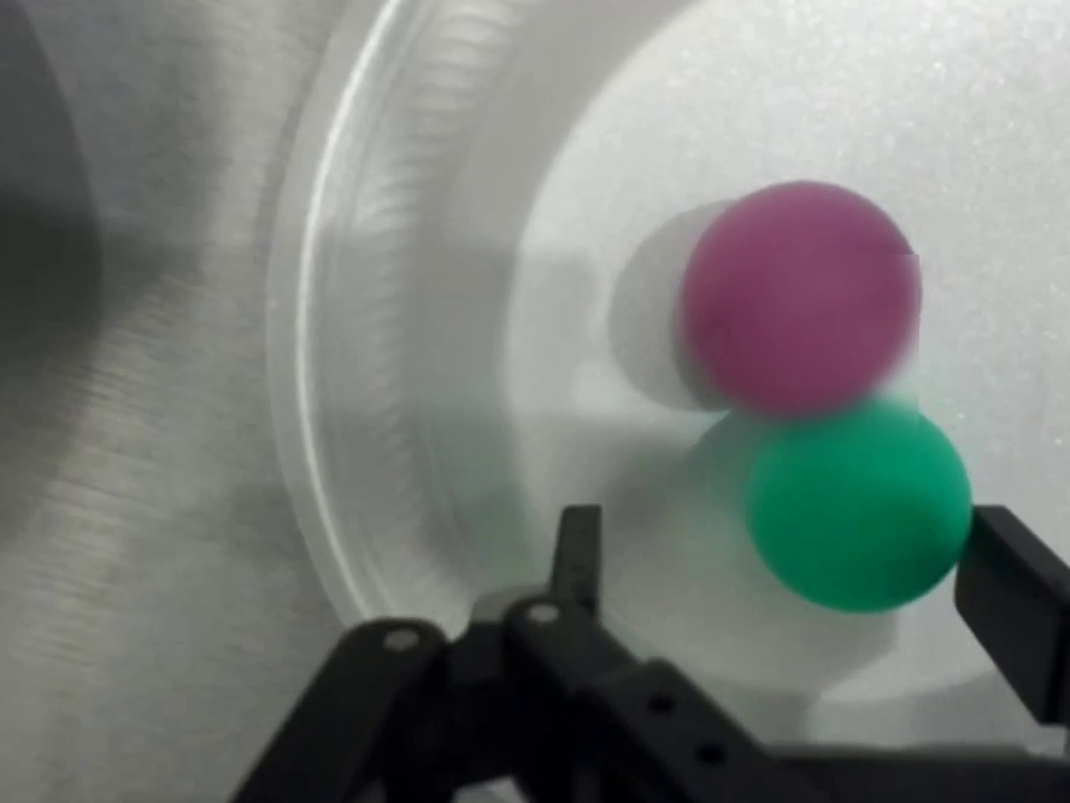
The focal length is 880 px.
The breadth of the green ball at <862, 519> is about 3.9 cm.
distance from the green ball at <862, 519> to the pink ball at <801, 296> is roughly 4.1 cm
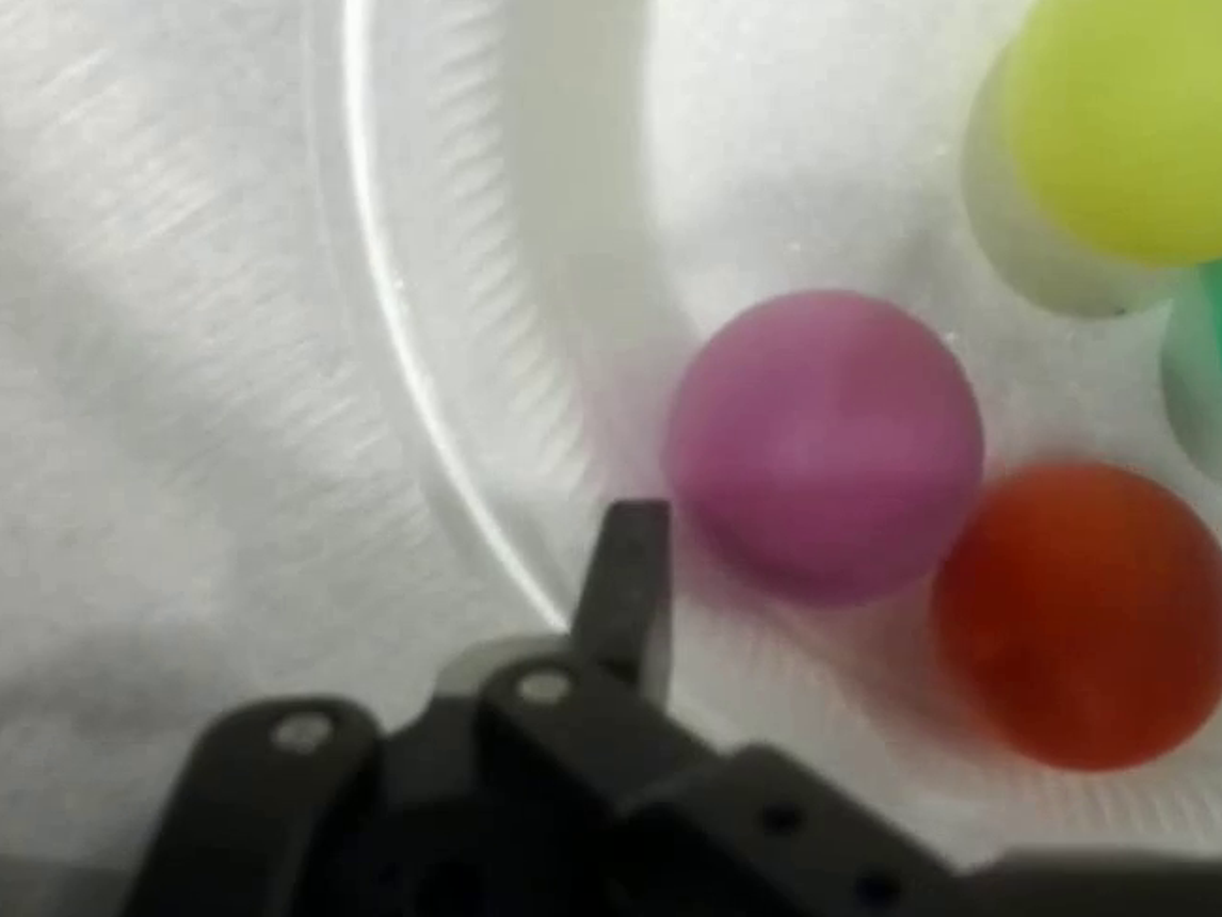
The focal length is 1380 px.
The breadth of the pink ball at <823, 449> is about 3.8 cm.
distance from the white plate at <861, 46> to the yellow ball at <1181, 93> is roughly 4.6 cm
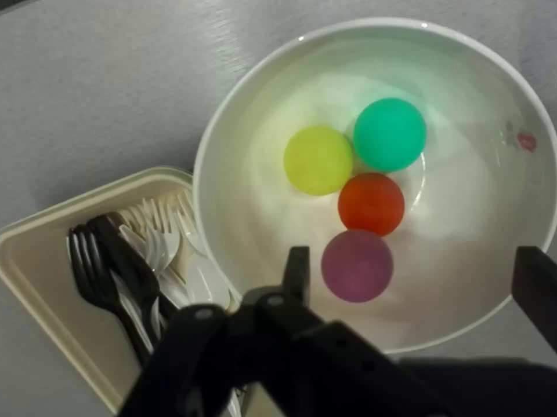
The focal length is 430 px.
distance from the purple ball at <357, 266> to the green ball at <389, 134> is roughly 7.3 cm
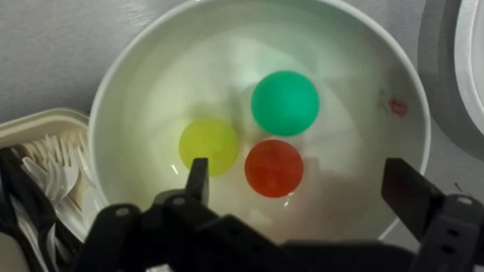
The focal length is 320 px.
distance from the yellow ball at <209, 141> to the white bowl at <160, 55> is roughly 6.1 cm
